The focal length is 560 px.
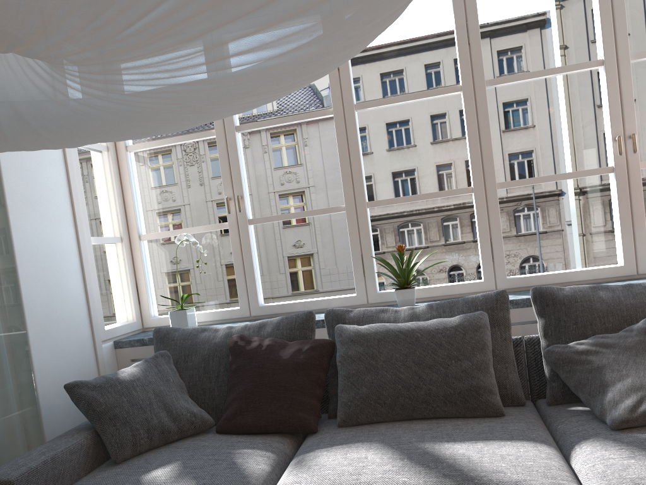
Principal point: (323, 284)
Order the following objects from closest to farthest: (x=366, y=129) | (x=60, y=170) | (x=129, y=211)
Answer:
(x=60, y=170) < (x=129, y=211) < (x=366, y=129)

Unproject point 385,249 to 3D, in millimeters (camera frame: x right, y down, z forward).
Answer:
(6633, -3667, 58953)

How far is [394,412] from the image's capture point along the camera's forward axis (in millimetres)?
2210

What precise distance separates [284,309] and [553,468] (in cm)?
182

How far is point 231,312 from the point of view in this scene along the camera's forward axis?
326 cm

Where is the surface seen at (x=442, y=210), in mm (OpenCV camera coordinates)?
(12092, -7466, 56426)

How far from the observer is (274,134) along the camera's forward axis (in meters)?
60.0

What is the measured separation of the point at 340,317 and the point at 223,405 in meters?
0.66

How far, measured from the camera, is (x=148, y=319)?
337 cm

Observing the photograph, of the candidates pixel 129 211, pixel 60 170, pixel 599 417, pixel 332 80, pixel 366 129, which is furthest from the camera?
pixel 366 129

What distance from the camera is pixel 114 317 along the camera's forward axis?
60.1m

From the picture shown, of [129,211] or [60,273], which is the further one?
[129,211]

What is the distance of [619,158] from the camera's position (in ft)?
9.14

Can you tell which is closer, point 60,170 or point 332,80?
point 60,170

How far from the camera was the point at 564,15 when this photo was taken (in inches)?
1847

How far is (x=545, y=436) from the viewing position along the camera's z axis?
1933mm

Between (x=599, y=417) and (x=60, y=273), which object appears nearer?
(x=599, y=417)

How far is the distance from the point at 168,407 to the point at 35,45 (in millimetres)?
1889

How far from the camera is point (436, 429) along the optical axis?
2078mm

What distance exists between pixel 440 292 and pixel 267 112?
197 ft

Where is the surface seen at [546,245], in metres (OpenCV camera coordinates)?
(20.90, -3.60, 52.13)

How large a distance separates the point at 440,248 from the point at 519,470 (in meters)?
56.4

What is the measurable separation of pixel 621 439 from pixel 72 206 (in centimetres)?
263
